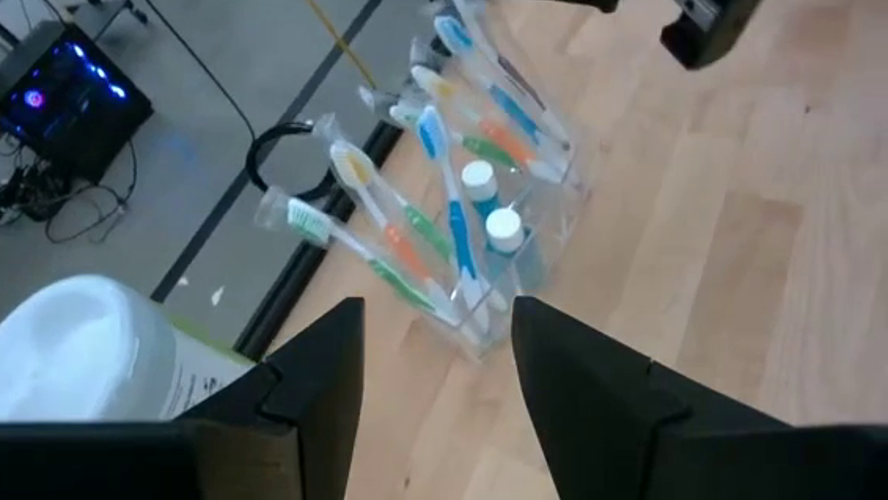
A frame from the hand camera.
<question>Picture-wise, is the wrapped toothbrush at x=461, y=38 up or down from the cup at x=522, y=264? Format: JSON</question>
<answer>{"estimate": "up"}</answer>
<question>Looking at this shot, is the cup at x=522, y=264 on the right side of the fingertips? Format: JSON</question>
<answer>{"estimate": true}</answer>
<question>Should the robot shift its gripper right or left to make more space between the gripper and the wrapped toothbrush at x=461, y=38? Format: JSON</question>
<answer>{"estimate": "left"}</answer>
